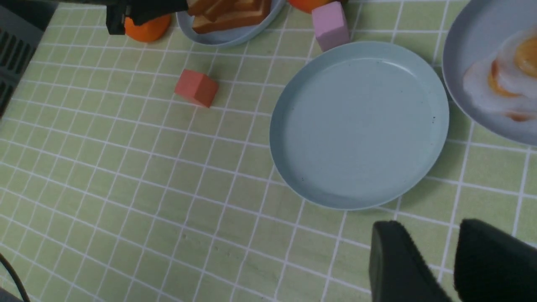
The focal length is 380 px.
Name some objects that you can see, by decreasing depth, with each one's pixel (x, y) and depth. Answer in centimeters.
1. light blue plate: [234, 37], 52.8 cm
2. toast slice: [232, 19], 51.5 cm
3. red block: [196, 87], 48.5 cm
4. pink block: [329, 22], 42.6 cm
5. light blue plate: [362, 123], 40.8 cm
6. fried egg: [504, 82], 34.0 cm

